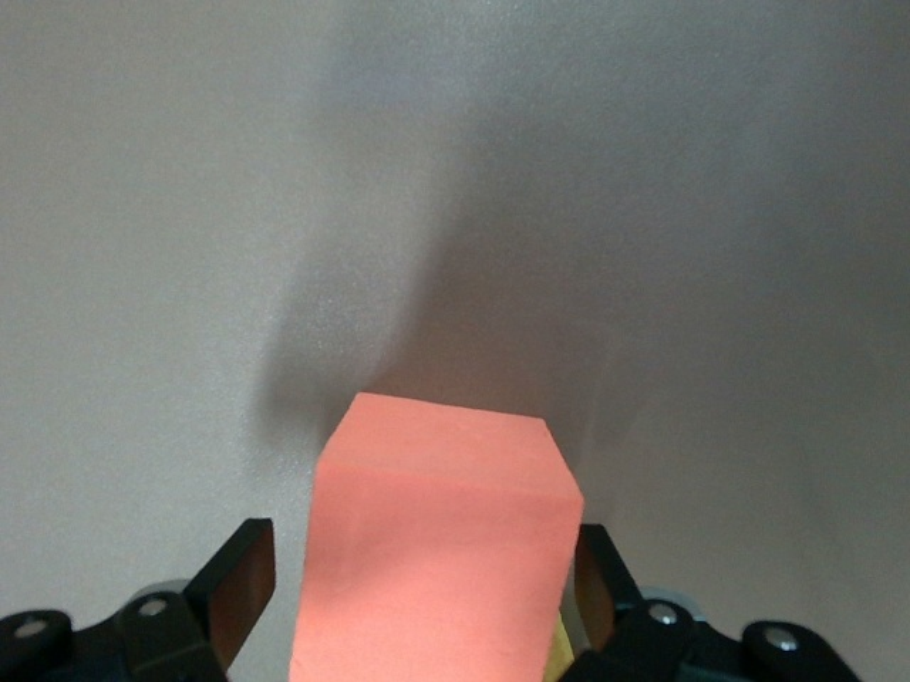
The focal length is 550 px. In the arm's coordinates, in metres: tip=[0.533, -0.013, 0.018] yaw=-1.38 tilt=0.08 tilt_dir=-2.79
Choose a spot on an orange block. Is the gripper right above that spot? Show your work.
Orange block: pixel (447, 510)
Going straight down, the gripper lands at: (424, 555)
Offset right in the picture ≈ 0.008 m
Offset up in the picture ≈ 0.030 m
Picture right, in the arm's axes = (cos(yaw), sin(yaw)) = (cos(-1.38), sin(-1.38)) = (0.190, -0.982)
Picture up, in the arm's axes = (-sin(yaw), cos(yaw)) = (0.982, 0.190)
Move = offset right × picture right + offset up × picture up = 0.008 × (0.190, -0.982) + 0.030 × (0.982, 0.190) = (0.031, -0.002) m
New position = tip + move = (0.533, -0.013) + (0.031, -0.002) = (0.564, -0.015) m
Length of the move = √(0.031² + (-0.002)²) = 0.031 m
Lined up (within 0.02 m)? 0.031 ≥ 0.02, so no
